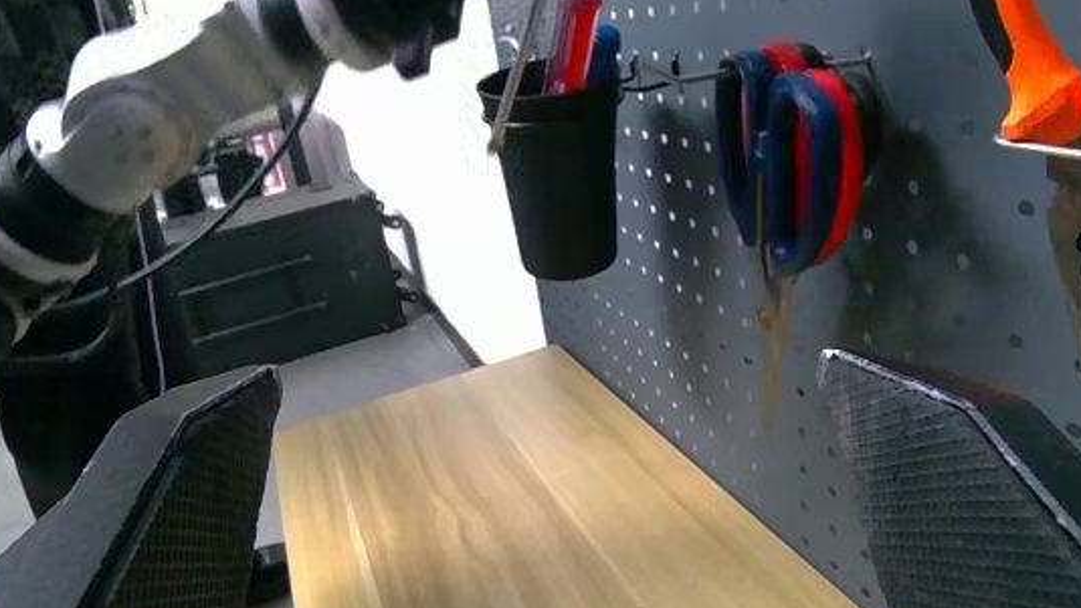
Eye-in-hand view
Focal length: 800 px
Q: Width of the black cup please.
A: 6.0 cm
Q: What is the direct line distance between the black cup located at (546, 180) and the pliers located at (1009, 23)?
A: 25.7 cm
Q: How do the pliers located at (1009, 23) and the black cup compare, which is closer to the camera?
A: The pliers
